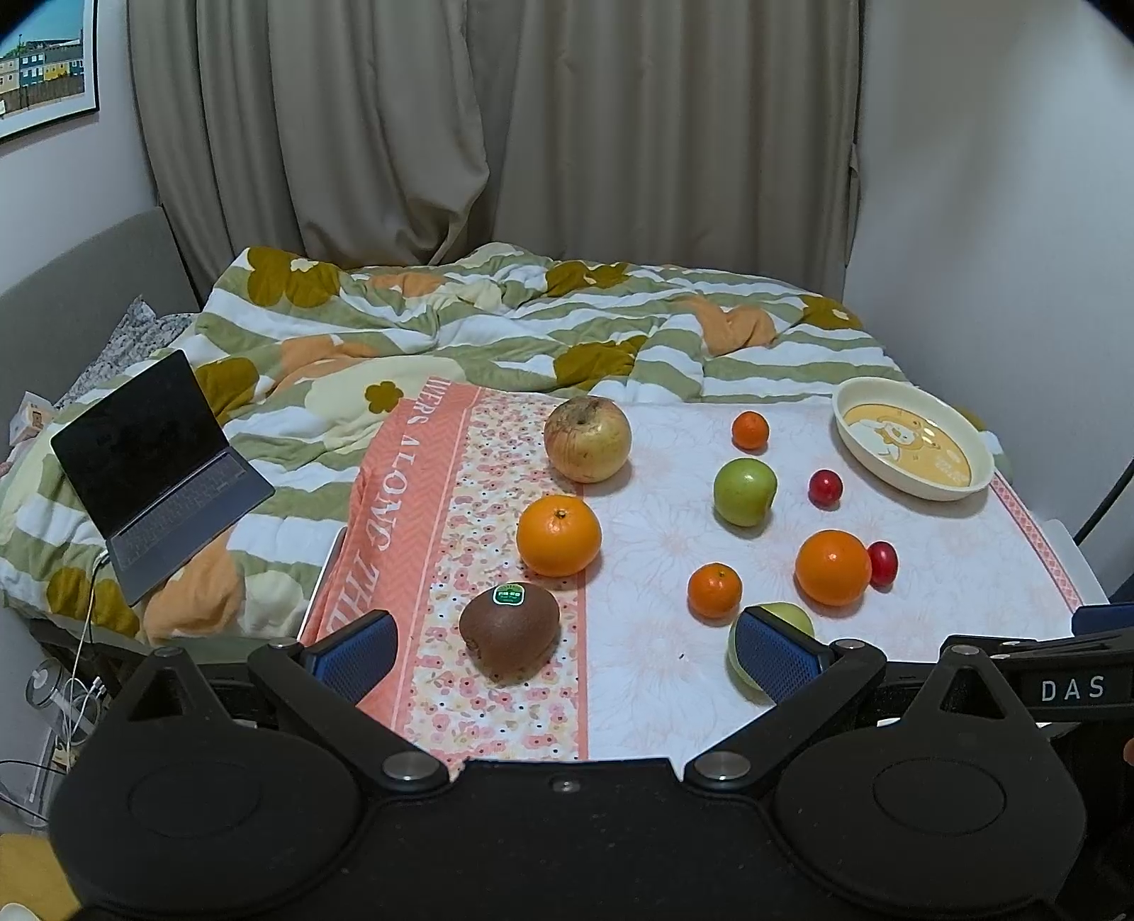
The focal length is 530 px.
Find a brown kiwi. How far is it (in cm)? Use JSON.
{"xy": [509, 621], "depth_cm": 30.1}
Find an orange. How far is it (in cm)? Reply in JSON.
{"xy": [557, 535], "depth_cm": 34.9}
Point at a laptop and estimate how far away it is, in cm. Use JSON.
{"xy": [147, 458], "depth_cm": 68.2}
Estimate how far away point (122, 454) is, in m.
0.65
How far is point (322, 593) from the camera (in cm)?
31.1
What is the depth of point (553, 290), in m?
1.23
